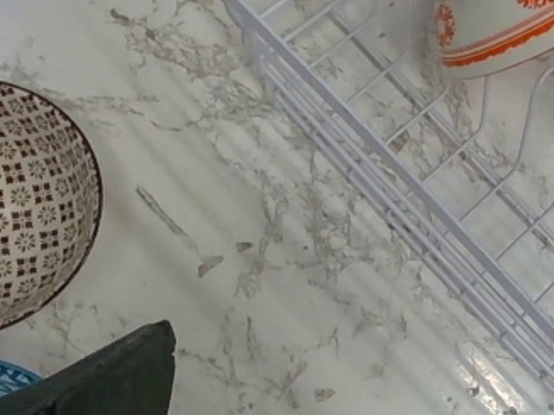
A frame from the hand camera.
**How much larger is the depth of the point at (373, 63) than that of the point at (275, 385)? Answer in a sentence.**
Behind the point at (275, 385), at a greater camera distance, sits the point at (373, 63), by 5.6 centimeters.

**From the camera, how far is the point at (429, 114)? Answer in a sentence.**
The z-distance from the camera to the point at (429, 114) is 39.4 centimeters.

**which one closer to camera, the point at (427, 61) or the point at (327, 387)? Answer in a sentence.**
From the camera's viewpoint, the closer of the point at (427, 61) and the point at (327, 387) is the point at (327, 387).

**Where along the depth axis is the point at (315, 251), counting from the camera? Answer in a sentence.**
The point at (315, 251) sits 36.7 centimeters from the camera.

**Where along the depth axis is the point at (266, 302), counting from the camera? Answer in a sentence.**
In camera coordinates, the point at (266, 302) has a depth of 35.8 centimeters.

